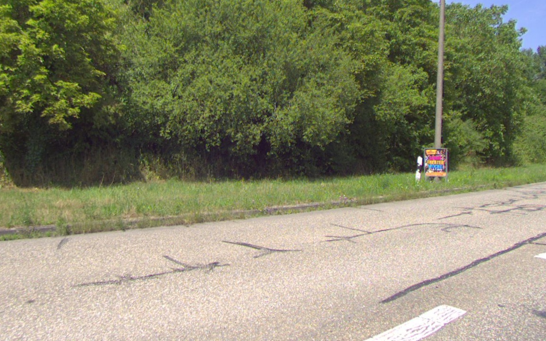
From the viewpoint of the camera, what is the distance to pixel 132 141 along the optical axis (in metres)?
15.4

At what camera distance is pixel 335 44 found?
16207 mm

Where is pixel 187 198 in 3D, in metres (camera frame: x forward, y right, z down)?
(9.60, -1.78, 0.57)

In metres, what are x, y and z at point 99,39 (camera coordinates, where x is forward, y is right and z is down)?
(15.79, -6.15, -4.50)

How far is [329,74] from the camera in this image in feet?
51.1

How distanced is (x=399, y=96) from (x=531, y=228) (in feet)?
36.1

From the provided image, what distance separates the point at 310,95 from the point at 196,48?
4164 mm

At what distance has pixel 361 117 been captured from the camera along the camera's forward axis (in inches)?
775

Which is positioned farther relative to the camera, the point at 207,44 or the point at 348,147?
the point at 348,147

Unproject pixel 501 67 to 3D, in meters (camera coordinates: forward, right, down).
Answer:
(31.13, 14.07, -6.25)

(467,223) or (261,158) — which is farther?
(261,158)

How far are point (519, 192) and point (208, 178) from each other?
973cm

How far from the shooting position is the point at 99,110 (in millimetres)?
12530

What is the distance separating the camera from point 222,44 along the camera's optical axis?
14950 mm

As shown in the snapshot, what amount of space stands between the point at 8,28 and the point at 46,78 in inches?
72.3

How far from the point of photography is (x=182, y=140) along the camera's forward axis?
16653 millimetres

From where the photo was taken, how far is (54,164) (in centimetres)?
1391

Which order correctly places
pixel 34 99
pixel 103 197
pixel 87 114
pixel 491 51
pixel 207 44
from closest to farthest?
pixel 103 197 < pixel 34 99 < pixel 87 114 < pixel 207 44 < pixel 491 51

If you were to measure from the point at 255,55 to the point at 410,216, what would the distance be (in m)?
7.73

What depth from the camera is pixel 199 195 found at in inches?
399

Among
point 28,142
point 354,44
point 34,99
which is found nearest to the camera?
point 34,99

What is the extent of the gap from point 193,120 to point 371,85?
8.07m

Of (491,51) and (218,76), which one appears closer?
(218,76)
